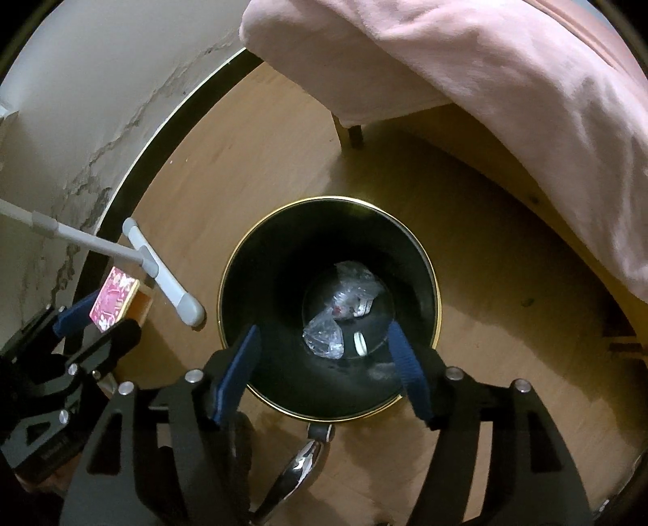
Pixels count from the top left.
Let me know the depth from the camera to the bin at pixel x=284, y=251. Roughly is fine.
Around 35 centimetres.
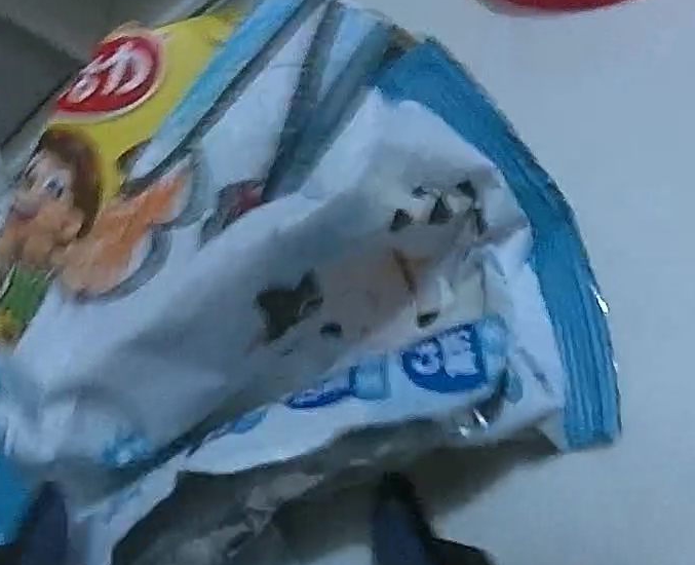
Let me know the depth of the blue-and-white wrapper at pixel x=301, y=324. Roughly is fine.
Around 11 centimetres.
